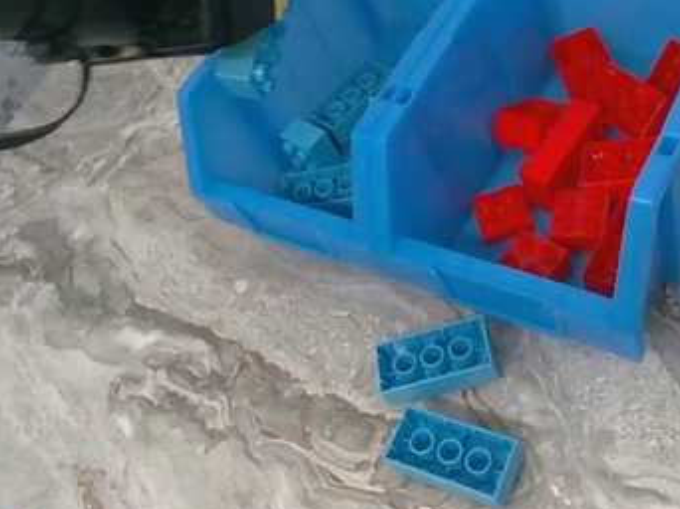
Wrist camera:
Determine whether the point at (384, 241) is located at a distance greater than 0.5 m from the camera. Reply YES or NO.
NO
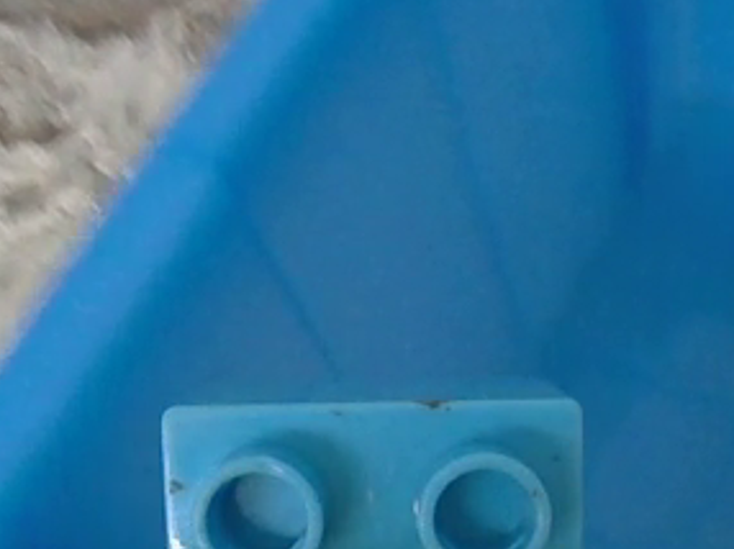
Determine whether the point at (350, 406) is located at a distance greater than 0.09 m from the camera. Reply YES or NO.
NO
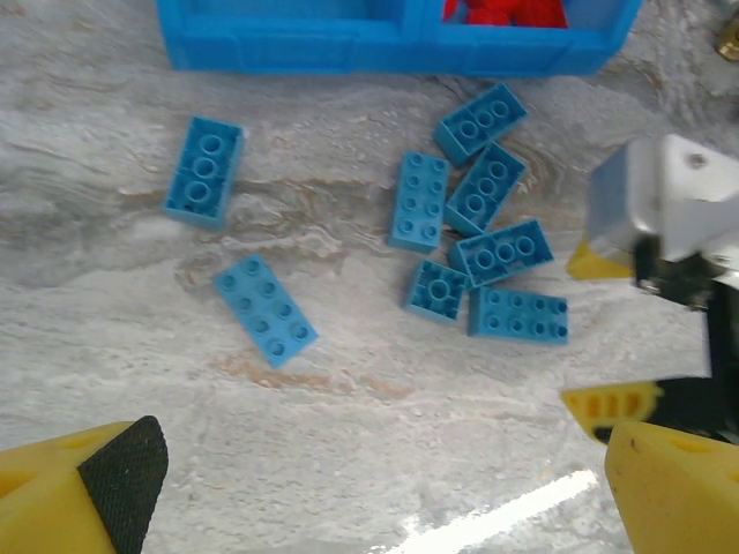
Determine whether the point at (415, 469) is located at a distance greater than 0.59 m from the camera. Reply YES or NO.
NO
